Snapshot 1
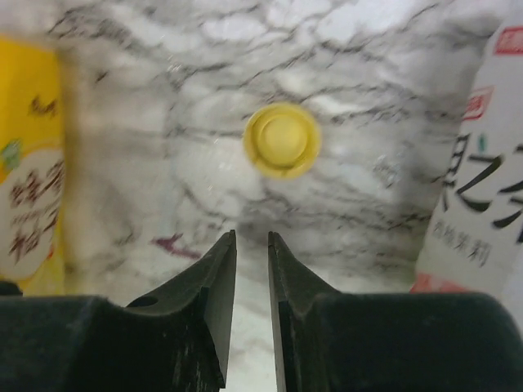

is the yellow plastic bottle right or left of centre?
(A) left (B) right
A
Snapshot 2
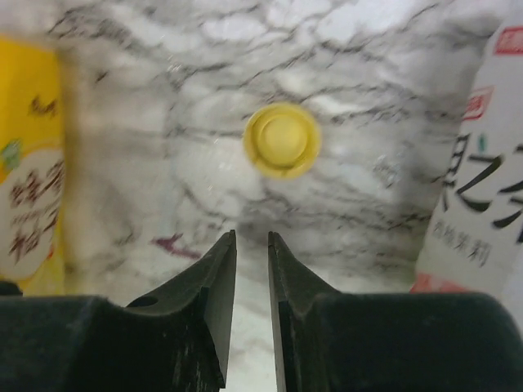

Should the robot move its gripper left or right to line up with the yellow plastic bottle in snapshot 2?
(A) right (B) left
B
